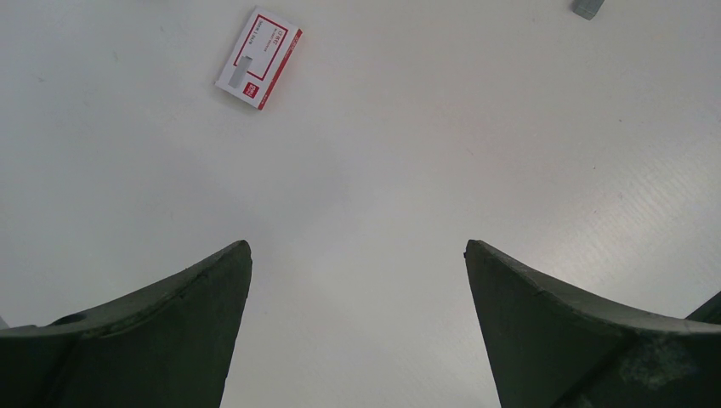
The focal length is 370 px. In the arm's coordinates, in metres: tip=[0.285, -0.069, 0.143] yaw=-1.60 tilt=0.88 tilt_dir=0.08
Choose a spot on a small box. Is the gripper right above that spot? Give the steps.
Small box: at (269, 38)
Spot straight below the gripper: (384, 227)
Gap right in the picture: about -0.084 m
Gap up in the picture: about 0.145 m
Picture right, in the arm's axes = (cos(yaw), sin(yaw)) = (cos(-1.60), sin(-1.60)) = (-0.029, -1.000)
Picture up, in the arm's axes = (-sin(yaw), cos(yaw)) = (1.000, -0.029)
Move = gap right * picture right + gap up * picture up = -0.084 * (-0.029, -1.000) + 0.145 * (1.000, -0.029) = (0.147, 0.080) m
Target = tip + move = (0.285, -0.069) + (0.147, 0.080) = (0.432, 0.011) m
Length of the move = sqrt(0.147^2 + 0.080^2) = 0.167 m
Lined up (within 0.02 m)? 0.167 >= 0.02, so no
